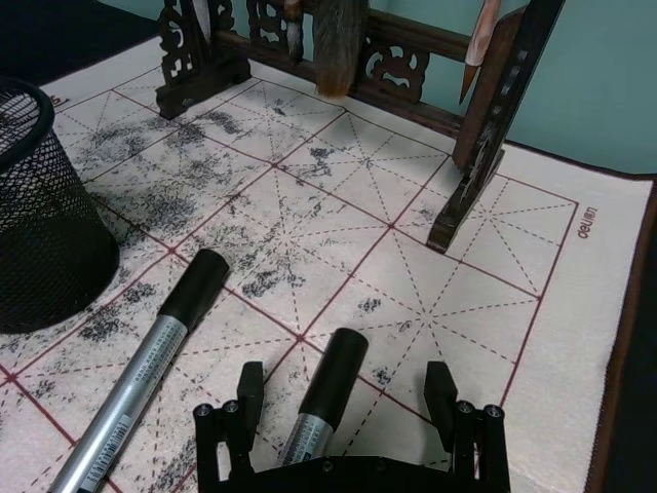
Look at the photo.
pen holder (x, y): column 42, row 225
